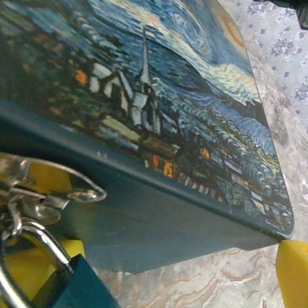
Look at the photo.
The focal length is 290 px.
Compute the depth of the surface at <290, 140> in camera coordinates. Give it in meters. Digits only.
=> 0.449
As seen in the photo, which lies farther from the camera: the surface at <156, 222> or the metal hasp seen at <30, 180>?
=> surface at <156, 222>
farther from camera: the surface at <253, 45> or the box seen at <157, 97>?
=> surface at <253, 45>
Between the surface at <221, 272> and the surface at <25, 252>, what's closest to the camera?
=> surface at <25, 252>
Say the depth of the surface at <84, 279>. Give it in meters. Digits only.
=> 0.070
